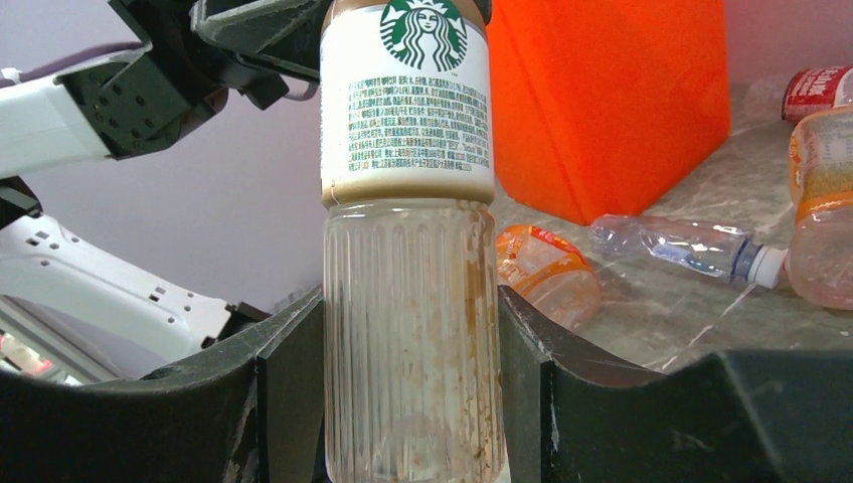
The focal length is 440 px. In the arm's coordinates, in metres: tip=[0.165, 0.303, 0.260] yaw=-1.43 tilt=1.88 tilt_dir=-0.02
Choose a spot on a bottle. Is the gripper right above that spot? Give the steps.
Bottle: at (406, 171)
Where the gripper would land: (417, 294)
Gap right in the image ≈ 0.023 m (measured in the arm's xy plane; from this camera angle, the point appears left of the landing spot)
Gap up in the image ≈ -0.016 m (measured in the arm's xy plane; from this camera angle, the point appears above the landing spot)
Image right, in the arm's axes = (cos(yaw), sin(yaw)) = (cos(-1.43), sin(-1.43)) = (0.140, -0.990)
Image up, in the arm's axes = (-sin(yaw), cos(yaw)) = (0.990, 0.140)
Move = gap right · image right + gap up · image up = 0.023 · (0.140, -0.990) + (-0.016) · (0.990, 0.140) = (-0.013, -0.025) m
Target = tip + move = (0.165, 0.303) + (-0.013, -0.025) = (0.152, 0.278) m
Length of the move = √((-0.013)² + (-0.025)²) = 0.028 m
Lined up (within 0.02 m)? 0.028 ≥ 0.02, so no
